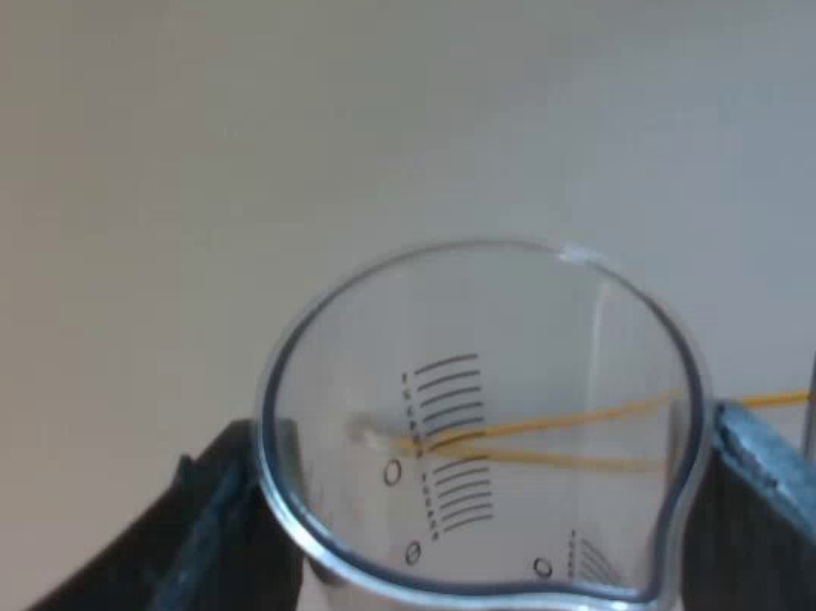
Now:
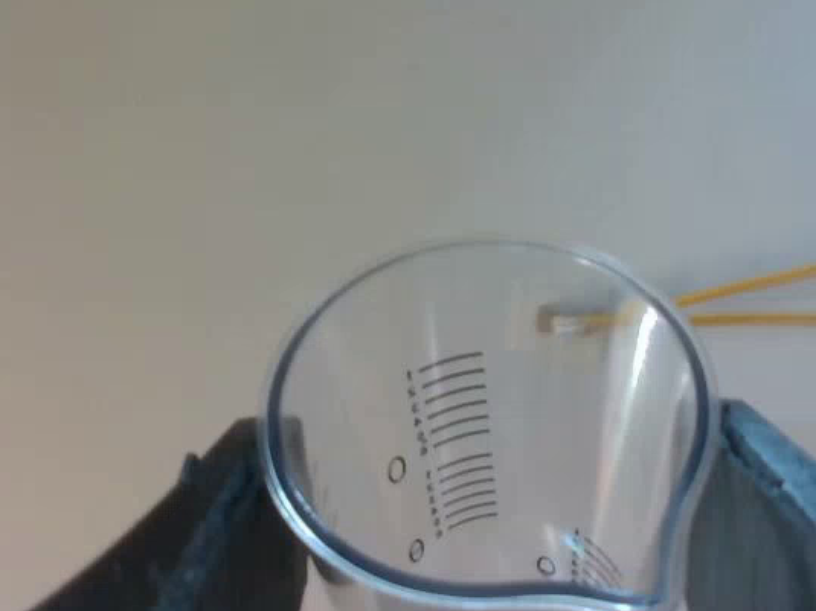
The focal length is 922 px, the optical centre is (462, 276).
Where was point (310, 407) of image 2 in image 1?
moved
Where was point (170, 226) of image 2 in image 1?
out of view
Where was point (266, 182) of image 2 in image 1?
[33, 254]
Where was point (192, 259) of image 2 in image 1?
out of view
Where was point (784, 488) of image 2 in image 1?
on the gripper
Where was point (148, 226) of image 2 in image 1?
out of view
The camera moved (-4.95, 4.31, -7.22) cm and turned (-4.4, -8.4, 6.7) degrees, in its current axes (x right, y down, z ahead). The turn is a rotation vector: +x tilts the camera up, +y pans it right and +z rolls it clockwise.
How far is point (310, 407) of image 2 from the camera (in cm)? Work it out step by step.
In image 1: it moved, so can't triangulate
Estimated depth ≈ 11.8 cm
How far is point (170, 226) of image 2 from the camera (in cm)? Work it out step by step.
In image 1: out of view, so can't triangulate
Estimated depth ≈ 82.8 cm
